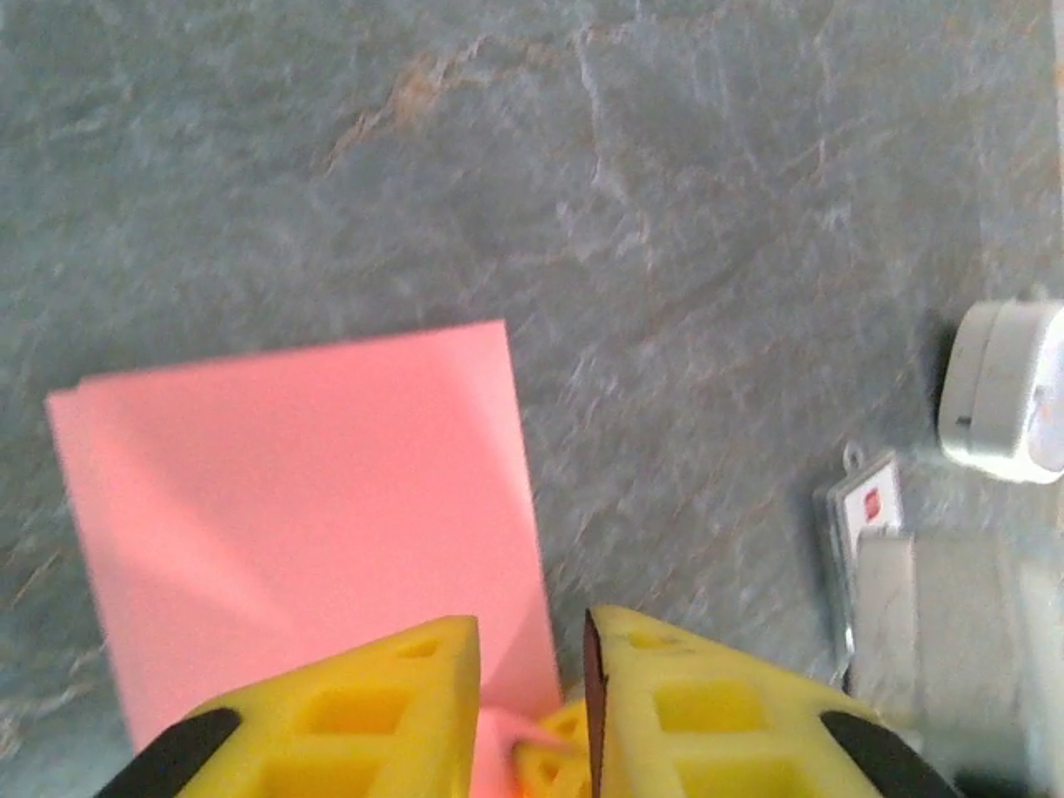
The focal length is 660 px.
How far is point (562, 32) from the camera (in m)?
0.19
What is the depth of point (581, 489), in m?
0.19
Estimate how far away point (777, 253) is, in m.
0.26
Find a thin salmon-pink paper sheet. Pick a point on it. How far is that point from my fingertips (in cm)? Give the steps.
Where the fingertips would meet: at (532, 642), depth ~ 9.4 cm
Thin salmon-pink paper sheet: at (286, 507), depth ~ 14.1 cm
Forward = object depth - fingertip depth = 14.1 - 9.4 = 4.7 cm
Right of the fingertips ~ -5.3 cm
Down from the fingertips ~ -1.1 cm
Straight-line distance = sqrt(forward**2 + right**2 + down**2) = sqrt(4.7**2 + (-5.3)**2 + (-1.1)**2) = 7.2 cm
